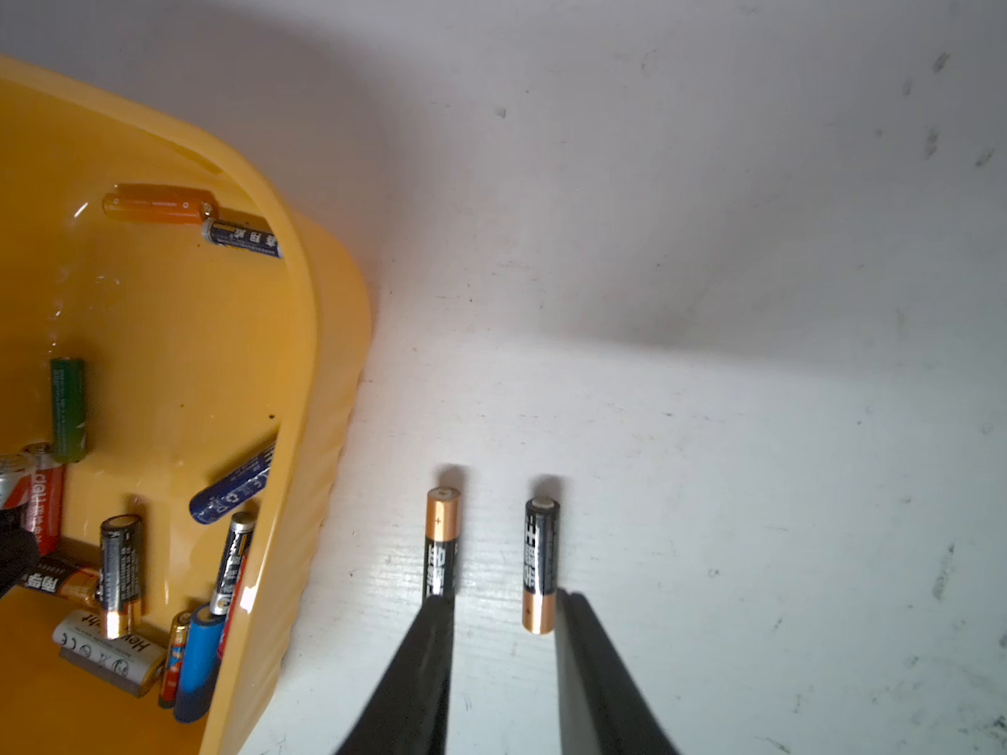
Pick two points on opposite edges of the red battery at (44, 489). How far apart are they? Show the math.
Physical size ≈ 4.9 cm
Opposite edges: (44, 442), (45, 554)
Apparent size = √((45 − 44)² + (554 − 442)²) = 112 px
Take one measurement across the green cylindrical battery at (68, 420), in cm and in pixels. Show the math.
Physical size ≈ 4.3 cm
Opposite edges: (67, 358), (69, 462)
Apparent size = √((69 − 67)² + (462 − 358)²) = 104 px
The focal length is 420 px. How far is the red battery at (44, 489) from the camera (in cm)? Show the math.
Distance from the camera = focal length × physical size ÷ apparent size = 420 × 4.9 ÷ 112 = 18.4 cm
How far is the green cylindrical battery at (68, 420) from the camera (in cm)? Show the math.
Distance from the camera = focal length × physical size ÷ apparent size = 420 × 4.3 ÷ 104 = 17.4 cm
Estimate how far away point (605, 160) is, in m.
0.158
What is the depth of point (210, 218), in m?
0.168
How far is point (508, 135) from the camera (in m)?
0.161
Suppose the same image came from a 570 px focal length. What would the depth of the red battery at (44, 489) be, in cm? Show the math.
Distance from the camera = focal length × physical size ÷ apparent size = 570 × 4.9 ÷ 112 = 24.9 cm
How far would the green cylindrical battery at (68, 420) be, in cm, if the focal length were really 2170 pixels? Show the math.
Distance from the camera = focal length × physical size ÷ apparent size = 2170 × 4.3 ÷ 104 = 89.7 cm
